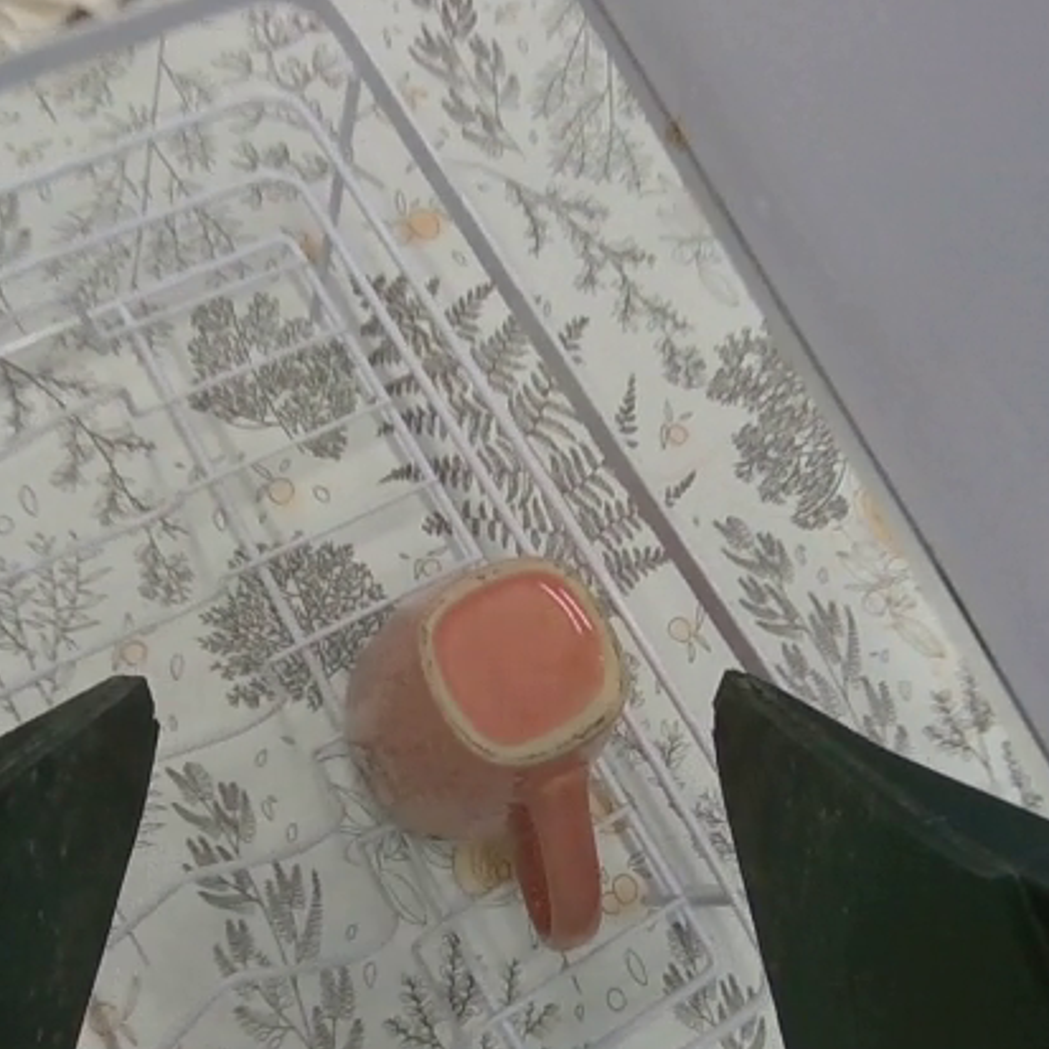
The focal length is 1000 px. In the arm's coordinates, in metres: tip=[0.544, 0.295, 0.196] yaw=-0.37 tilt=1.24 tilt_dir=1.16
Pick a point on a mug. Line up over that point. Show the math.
Mug: at (488, 687)
Spot straight below the gripper: (383, 802)
Error right in the image: about 0.018 m
Error up in the image: about 0.017 m
Image right, in the arm's axes = (cos(yaw), sin(yaw)) = (cos(-0.37), sin(-0.37)) = (0.932, -0.362)
Image up, in the arm's axes = (-sin(yaw), cos(yaw)) = (0.362, 0.932)
Move = error right * image right + error up * image up = 0.018 * (0.932, -0.362) + 0.017 * (0.362, 0.932) = (0.023, 0.009) m
New position = tip + move = (0.544, 0.295) + (0.023, 0.009) = (0.567, 0.304) m
Length of the move = sqrt(0.023^2 + 0.009^2) = 0.025 m
Lined up to begin with (within 0.02 m)? 0.025 >= 0.02, so no
